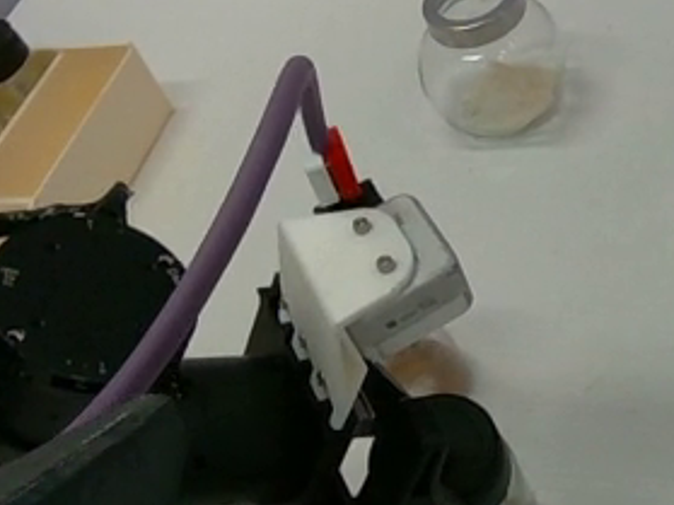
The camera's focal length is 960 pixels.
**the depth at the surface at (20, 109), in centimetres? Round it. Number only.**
79

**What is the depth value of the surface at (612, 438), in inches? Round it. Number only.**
20

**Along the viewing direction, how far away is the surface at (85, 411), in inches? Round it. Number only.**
10

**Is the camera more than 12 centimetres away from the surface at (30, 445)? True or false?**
true

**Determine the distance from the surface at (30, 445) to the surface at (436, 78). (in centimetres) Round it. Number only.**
45

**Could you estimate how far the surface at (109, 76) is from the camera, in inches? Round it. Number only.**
32

